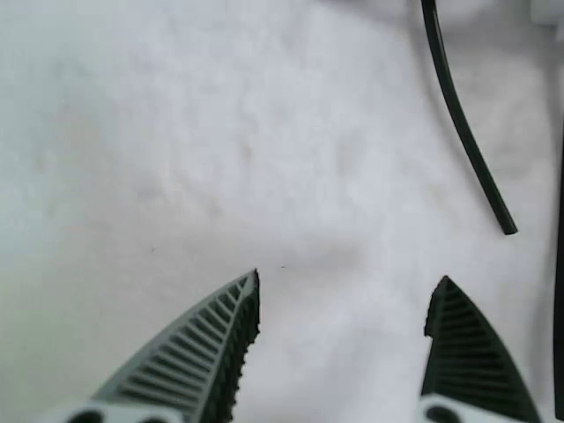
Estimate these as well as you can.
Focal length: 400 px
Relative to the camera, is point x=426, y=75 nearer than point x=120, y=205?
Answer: yes
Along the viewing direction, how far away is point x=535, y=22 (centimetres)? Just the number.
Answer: 12.6
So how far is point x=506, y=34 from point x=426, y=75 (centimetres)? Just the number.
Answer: 2.7
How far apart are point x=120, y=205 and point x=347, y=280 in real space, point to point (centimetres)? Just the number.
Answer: 9.0
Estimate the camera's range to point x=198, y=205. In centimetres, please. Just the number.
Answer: 14.9
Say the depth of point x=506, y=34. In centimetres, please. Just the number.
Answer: 12.8
